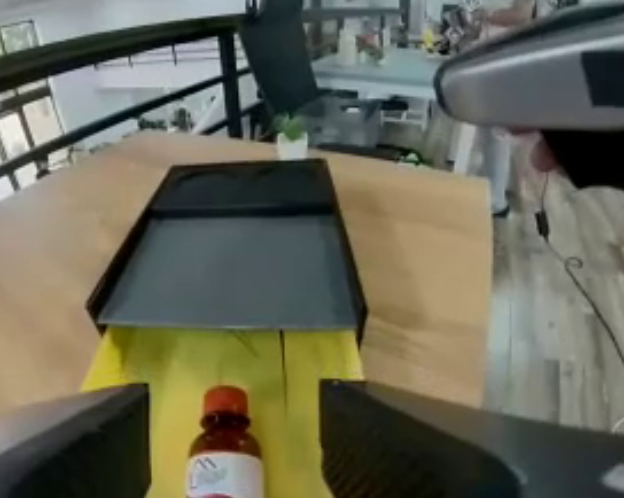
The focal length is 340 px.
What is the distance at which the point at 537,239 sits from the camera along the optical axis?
1.827 m

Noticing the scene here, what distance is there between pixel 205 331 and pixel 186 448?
0.107m

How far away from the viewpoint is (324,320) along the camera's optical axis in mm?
247

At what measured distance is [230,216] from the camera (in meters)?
0.350

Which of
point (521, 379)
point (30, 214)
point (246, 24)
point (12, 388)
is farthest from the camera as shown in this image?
point (521, 379)

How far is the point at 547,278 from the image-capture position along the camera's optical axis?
1.607m

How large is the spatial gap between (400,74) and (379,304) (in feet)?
4.239

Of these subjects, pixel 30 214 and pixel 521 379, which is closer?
pixel 30 214

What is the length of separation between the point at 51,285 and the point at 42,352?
10.7 centimetres

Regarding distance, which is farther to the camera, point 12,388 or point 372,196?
point 372,196

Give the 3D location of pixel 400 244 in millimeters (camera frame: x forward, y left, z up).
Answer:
(418, -106, 5)

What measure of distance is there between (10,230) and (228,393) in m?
0.502

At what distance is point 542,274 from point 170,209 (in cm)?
183.1

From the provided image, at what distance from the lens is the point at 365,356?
0.293 meters

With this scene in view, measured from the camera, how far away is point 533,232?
1.876 m

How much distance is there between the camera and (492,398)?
1.135 meters

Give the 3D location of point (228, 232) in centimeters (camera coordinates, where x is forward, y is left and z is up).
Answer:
(33.2, 8.2, 1.6)

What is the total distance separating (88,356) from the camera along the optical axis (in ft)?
0.903

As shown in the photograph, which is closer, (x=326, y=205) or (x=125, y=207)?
(x=326, y=205)

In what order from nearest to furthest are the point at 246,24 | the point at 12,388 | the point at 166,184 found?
the point at 12,388 → the point at 166,184 → the point at 246,24

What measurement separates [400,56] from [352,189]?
1.643 metres

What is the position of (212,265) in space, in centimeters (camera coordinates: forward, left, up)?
(29.5, 8.7, -1.5)

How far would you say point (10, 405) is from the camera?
222mm
